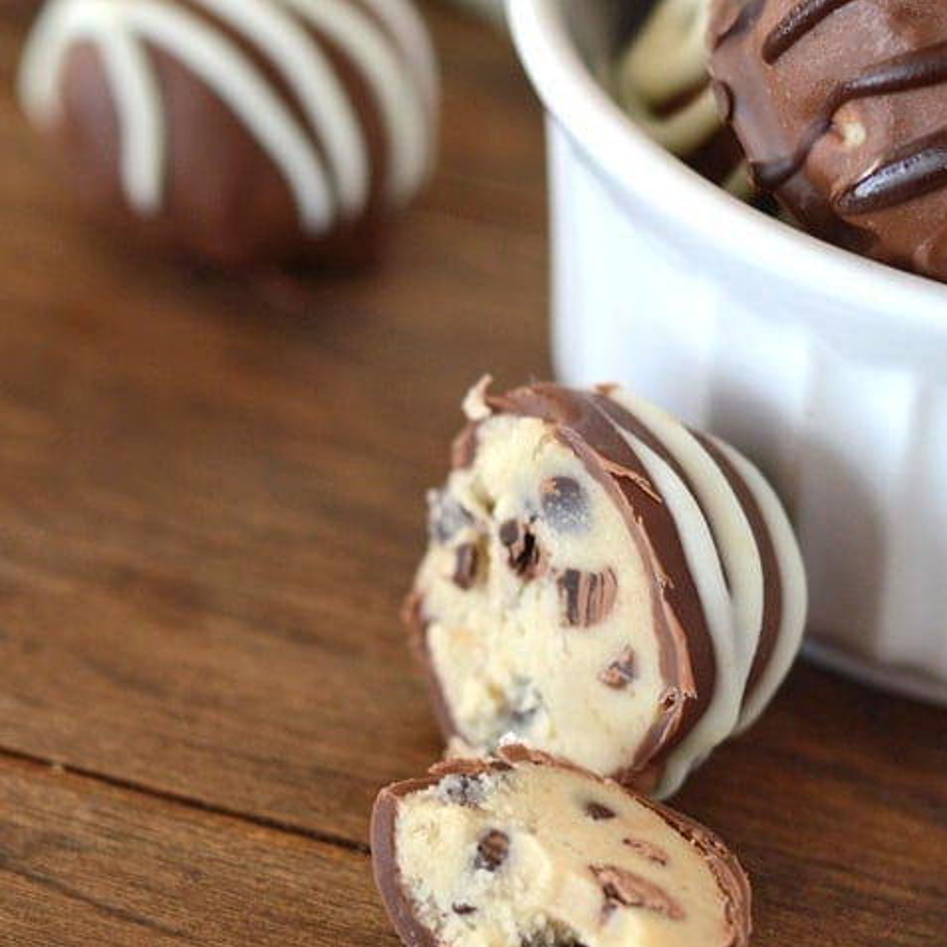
camera-nearest of the truffle with white drizzle @ [602, 584] and point [320, 576]:
the truffle with white drizzle @ [602, 584]
direct distance point [683, 64]–the truffle with white drizzle @ [602, 584]:
4.9 cm
measured depth of the halved truffle @ [562, 904]:
21.3 cm
